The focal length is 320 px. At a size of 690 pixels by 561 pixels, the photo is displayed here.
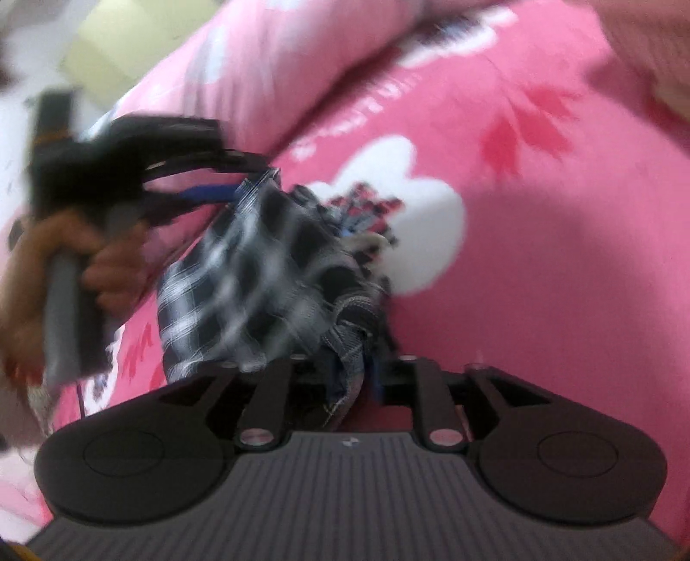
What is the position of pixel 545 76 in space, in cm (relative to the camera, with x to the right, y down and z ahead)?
(17.6, -18.6, 21.2)

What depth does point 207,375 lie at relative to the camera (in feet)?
0.267

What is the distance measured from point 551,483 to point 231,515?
5.4 cm

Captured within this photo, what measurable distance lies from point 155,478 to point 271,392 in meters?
0.038

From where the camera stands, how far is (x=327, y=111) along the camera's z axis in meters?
0.401

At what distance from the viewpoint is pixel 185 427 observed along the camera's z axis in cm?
5.7

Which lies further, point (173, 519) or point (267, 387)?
point (267, 387)

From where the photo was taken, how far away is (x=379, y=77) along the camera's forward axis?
0.370m

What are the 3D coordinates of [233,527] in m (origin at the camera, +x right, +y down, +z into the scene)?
(-0.018, 0.037, 0.035)

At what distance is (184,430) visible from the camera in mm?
56

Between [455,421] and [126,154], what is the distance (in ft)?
0.547

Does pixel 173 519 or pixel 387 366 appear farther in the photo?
pixel 387 366

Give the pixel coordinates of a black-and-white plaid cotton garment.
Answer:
(242,276)

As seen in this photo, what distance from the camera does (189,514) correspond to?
0.036m

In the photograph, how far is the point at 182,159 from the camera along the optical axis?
0.140 meters

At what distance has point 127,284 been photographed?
18.4cm

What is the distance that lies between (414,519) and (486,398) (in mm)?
41

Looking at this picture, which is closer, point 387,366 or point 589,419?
point 589,419
